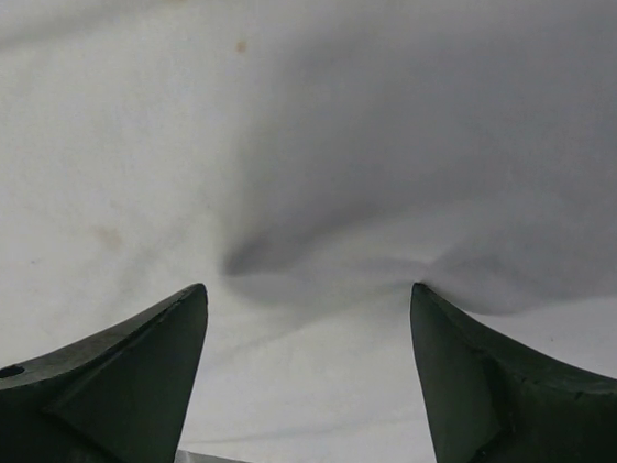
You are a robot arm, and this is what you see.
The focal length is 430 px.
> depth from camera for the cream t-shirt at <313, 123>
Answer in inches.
about 4.7 inches
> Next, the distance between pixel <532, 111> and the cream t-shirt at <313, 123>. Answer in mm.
about 56 millimeters
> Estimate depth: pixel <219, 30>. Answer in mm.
about 111 millimeters
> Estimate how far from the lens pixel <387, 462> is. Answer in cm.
about 22.4 centimeters
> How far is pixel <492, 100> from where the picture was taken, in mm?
about 105 millimeters
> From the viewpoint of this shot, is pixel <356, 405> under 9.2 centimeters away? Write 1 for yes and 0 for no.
0
